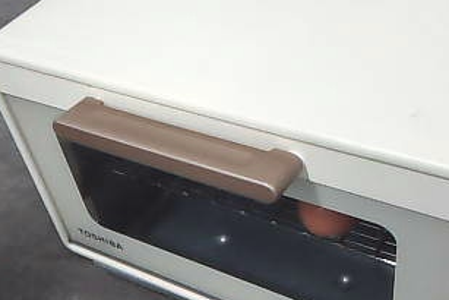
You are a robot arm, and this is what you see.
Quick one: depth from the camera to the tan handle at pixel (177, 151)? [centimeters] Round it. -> I'd estimate 33 cm.
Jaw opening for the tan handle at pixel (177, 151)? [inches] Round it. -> Just about 1 in.
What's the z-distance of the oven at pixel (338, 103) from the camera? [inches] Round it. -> Looks like 12 in.
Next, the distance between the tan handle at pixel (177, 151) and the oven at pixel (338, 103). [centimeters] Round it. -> About 8 cm.
